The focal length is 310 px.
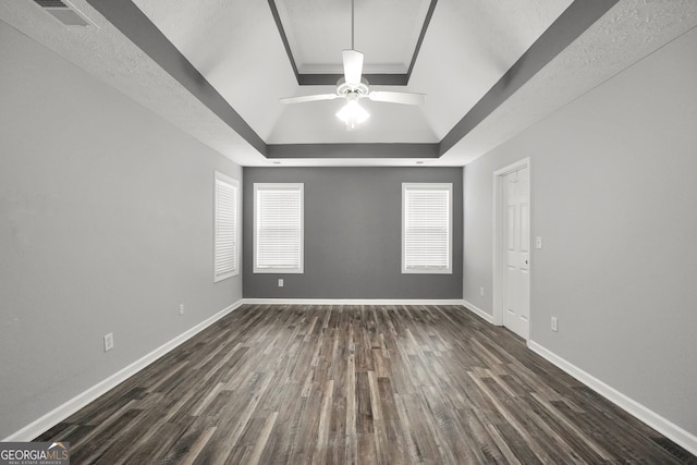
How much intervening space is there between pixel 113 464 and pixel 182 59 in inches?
111

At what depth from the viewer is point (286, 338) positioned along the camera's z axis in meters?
3.80

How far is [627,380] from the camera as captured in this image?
7.41 ft

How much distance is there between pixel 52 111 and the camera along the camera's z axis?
2.06 metres

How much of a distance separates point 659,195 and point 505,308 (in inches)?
102

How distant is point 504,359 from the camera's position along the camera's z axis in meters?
3.16

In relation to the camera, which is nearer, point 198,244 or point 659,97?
point 659,97

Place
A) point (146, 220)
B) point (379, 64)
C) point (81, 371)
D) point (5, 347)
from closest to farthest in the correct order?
point (5, 347) < point (81, 371) < point (146, 220) < point (379, 64)

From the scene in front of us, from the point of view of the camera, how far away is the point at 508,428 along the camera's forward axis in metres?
2.02

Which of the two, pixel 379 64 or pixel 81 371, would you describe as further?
pixel 379 64

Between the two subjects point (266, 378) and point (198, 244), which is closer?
point (266, 378)

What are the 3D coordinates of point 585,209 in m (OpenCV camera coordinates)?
(2.07, -0.20, 2.71)

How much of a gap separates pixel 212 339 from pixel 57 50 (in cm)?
303

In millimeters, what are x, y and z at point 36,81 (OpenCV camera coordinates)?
(-1970, -956, 1950)

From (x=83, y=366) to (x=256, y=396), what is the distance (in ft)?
4.20

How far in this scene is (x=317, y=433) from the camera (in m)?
1.95

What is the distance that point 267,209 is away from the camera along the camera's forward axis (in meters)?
5.67

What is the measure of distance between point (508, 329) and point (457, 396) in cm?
219

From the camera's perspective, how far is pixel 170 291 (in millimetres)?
3375

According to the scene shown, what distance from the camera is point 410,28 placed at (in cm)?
331

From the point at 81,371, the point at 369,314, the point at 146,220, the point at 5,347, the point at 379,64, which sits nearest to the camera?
the point at 5,347

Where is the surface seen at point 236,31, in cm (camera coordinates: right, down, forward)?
(-98, -176, 270)

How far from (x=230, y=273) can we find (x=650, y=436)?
4.99m
